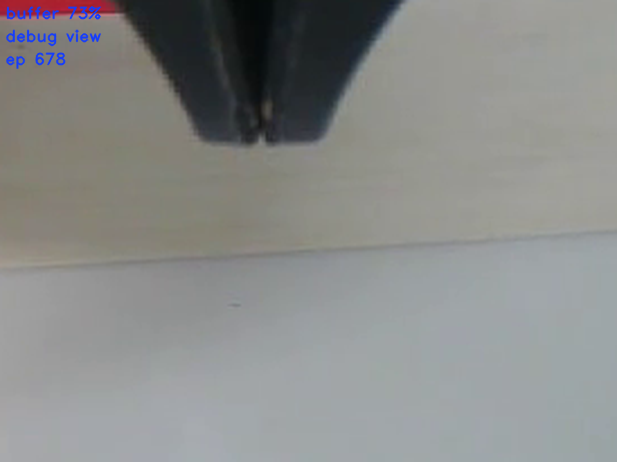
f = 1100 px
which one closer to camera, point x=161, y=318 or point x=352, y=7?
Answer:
point x=352, y=7
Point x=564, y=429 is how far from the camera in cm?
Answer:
~68.0cm
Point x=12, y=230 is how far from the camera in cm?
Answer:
~64.9cm
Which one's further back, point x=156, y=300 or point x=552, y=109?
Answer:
point x=156, y=300
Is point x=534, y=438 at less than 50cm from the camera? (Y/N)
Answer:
N
